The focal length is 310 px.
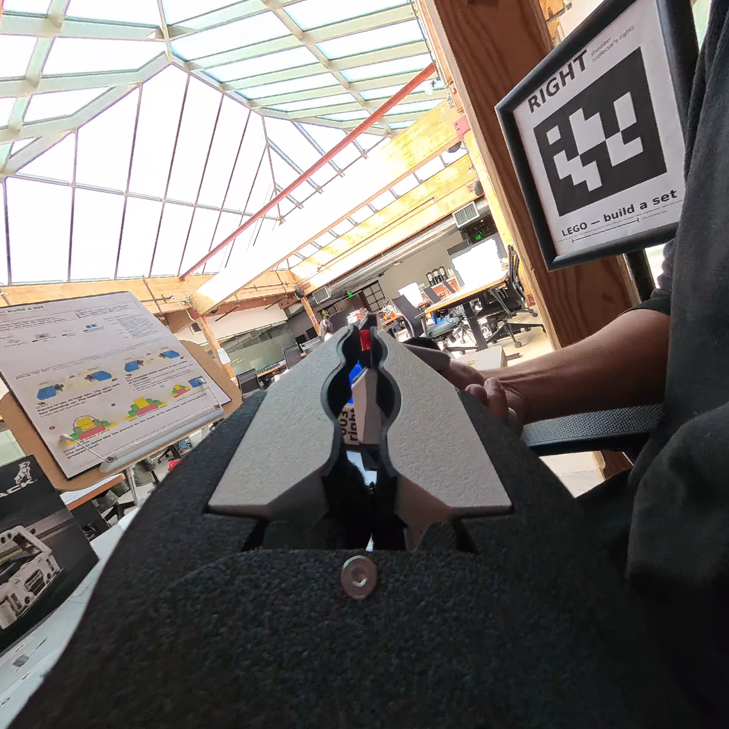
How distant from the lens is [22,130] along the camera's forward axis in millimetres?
3842

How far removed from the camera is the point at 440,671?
4.0 centimetres

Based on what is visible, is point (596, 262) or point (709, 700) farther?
point (596, 262)

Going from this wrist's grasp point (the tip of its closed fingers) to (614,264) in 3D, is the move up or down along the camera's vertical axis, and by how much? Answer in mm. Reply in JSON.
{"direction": "up", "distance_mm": 200}

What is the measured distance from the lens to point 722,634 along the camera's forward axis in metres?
0.134

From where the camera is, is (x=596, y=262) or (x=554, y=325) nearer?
(x=596, y=262)

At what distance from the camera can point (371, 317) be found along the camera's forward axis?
15.6cm

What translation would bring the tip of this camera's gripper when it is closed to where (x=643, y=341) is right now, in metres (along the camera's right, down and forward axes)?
(0.261, -0.007, 0.134)

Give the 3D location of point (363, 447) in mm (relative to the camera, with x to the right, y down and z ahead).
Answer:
(0, 51, 186)

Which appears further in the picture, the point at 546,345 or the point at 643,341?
the point at 546,345

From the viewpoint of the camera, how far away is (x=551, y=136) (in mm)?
493

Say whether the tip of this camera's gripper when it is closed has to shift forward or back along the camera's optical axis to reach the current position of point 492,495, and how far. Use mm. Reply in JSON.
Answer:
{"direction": "back", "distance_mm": 86}

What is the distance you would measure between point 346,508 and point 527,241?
76.5 centimetres

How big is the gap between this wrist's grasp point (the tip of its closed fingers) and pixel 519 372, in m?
0.234

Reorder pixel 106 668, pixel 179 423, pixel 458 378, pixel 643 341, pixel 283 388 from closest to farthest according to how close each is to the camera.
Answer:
pixel 106 668, pixel 283 388, pixel 458 378, pixel 643 341, pixel 179 423

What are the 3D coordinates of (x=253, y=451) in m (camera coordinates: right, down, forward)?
(-0.028, 0.022, 0.076)

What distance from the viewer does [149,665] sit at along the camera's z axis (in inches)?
1.61

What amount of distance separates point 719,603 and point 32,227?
7427 mm

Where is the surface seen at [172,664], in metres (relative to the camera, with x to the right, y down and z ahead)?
(-0.026, 0.040, 0.041)

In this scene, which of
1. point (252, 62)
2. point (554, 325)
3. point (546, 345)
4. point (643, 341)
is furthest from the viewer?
point (252, 62)

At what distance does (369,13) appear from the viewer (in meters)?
3.992

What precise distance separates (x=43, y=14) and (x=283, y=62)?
9.234 ft

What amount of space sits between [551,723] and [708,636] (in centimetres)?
18.3

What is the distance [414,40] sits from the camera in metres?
4.415

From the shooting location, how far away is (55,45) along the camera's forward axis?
3.443 metres

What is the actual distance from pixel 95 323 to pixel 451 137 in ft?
17.761

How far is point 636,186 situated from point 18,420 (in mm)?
1016
